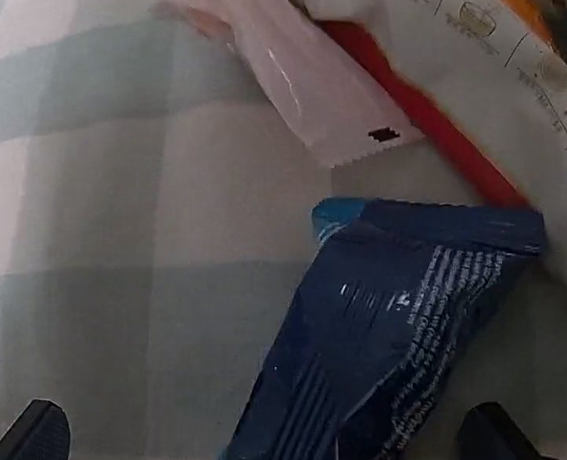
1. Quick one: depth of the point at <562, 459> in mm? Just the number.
88
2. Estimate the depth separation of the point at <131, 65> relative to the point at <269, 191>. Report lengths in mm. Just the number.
21
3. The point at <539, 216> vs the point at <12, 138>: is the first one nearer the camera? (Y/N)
Y
